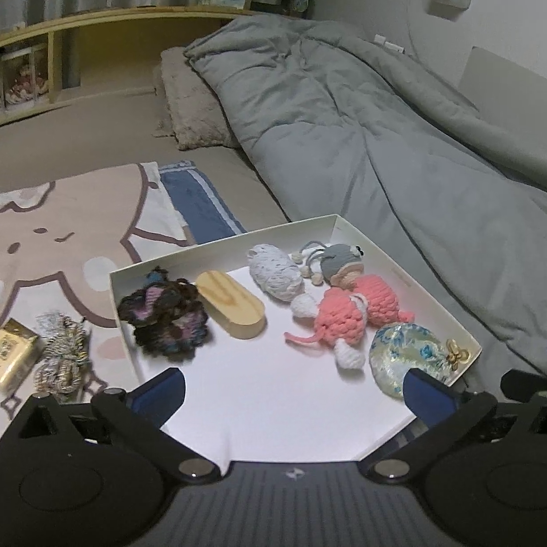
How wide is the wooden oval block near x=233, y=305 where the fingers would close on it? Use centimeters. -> 4.8
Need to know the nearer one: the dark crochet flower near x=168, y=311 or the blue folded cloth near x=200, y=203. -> dark crochet flower
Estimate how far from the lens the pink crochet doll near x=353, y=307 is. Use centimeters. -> 32.6
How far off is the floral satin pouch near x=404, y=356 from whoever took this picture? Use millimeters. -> 324
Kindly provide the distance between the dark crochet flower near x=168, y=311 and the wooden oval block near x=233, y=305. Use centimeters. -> 7.7
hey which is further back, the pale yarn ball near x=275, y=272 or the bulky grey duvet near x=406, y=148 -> bulky grey duvet
